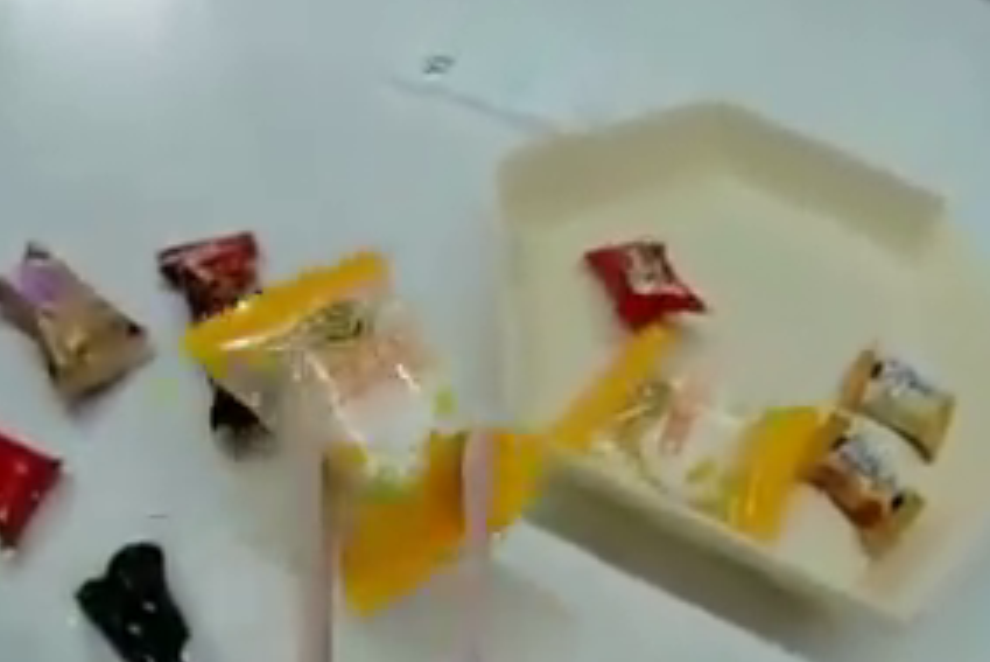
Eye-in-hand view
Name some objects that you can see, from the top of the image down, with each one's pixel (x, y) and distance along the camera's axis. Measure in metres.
- red candy packet: [211, 274], 0.252 m
- red candy packet: [641, 281], 0.232 m

